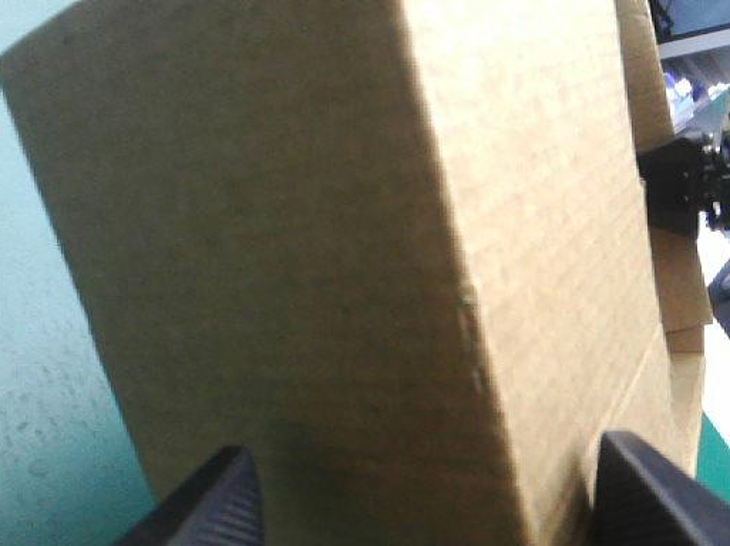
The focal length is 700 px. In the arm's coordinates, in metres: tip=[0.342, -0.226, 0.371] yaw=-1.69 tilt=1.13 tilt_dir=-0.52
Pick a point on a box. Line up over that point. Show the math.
Box: at (365, 259)
Where the gripper would land: (427, 490)
Gap right in the picture ≈ -0.032 m
Gap up in the picture ≈ 0.019 m
Picture right, in the arm's axes = (cos(yaw), sin(yaw)) = (cos(-1.69), sin(-1.69)) = (-0.119, -0.993)
Picture up, in the arm's axes = (-sin(yaw), cos(yaw)) = (0.993, -0.119)
Move = gap right * picture right + gap up * picture up = -0.032 * (-0.119, -0.993) + 0.019 * (0.993, -0.119) = (0.023, 0.030) m
New position = tip + move = (0.342, -0.226) + (0.023, 0.030) = (0.365, -0.196) m
Distance to move = sqrt(0.023^2 + 0.030^2) = 0.038 m
Lined up before the move (within 0.02 m)? 0.038 >= 0.02, so no
